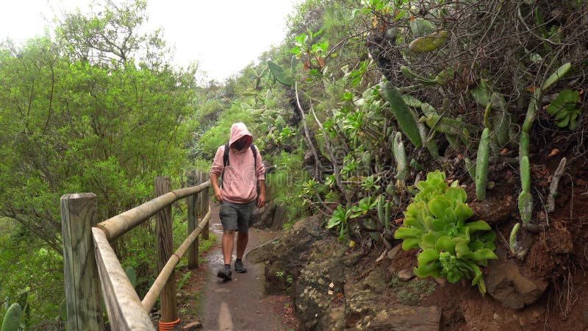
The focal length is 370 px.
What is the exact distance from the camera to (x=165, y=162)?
431 cm

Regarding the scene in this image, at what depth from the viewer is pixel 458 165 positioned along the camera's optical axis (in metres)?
2.74

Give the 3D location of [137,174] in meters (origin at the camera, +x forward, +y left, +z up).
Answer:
(3.96, 1.68, -0.10)

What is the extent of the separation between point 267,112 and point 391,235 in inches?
212

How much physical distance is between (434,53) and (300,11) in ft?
27.6

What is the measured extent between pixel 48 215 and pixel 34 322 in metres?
0.97

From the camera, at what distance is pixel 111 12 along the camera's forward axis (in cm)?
523

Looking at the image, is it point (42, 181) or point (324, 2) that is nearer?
point (42, 181)

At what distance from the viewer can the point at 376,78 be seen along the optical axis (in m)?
4.05

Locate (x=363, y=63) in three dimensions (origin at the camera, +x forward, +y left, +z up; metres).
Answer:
(3.75, -0.70, 1.03)

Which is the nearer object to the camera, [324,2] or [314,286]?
[314,286]

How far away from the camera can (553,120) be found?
229cm

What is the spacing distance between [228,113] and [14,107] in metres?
10.5

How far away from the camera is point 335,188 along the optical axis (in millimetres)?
4617

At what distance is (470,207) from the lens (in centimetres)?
230

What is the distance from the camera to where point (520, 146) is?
7.36 feet

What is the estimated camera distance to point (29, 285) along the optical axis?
3.31 m

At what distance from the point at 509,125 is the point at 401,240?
1.21m

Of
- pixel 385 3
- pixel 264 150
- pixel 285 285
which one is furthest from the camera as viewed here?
pixel 264 150

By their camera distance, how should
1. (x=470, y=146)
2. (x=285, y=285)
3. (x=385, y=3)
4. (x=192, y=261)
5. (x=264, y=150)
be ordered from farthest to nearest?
1. (x=264, y=150)
2. (x=192, y=261)
3. (x=285, y=285)
4. (x=385, y=3)
5. (x=470, y=146)

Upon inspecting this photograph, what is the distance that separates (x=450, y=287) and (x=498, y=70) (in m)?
1.41

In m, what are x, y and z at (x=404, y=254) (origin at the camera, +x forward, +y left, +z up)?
(2.83, -0.85, -0.68)

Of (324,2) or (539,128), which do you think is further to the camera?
(324,2)
